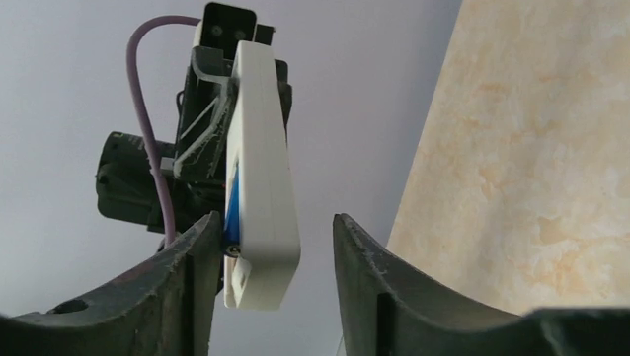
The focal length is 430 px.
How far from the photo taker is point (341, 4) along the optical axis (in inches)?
28.06

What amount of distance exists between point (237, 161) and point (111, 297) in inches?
4.08

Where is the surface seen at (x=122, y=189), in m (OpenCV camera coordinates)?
(-0.154, 0.010, 0.332)

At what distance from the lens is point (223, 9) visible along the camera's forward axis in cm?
31.5

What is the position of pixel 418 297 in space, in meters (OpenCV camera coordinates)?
(0.019, 0.022, 0.081)

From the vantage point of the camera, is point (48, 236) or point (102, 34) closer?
point (102, 34)

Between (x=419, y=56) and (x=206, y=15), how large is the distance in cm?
52.7

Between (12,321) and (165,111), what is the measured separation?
71.0 centimetres

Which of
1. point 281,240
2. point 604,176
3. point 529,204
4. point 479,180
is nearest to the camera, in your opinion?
point 281,240

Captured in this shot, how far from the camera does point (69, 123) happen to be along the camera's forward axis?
0.677 meters

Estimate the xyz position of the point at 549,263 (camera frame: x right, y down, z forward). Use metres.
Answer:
(0.228, 0.083, 0.431)

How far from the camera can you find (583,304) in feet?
1.279

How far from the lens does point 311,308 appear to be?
84.8cm

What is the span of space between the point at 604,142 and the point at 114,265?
0.742m

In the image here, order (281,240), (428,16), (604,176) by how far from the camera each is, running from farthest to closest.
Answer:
(428,16) → (604,176) → (281,240)

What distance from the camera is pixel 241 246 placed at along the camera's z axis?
0.136 meters

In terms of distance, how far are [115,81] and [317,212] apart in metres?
0.418

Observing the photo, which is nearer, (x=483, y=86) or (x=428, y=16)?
(x=483, y=86)

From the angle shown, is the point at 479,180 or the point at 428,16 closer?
the point at 479,180

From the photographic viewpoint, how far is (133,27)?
0.659 metres

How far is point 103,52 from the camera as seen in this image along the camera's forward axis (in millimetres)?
660

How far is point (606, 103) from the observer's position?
1.327 feet

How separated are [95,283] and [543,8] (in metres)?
0.811
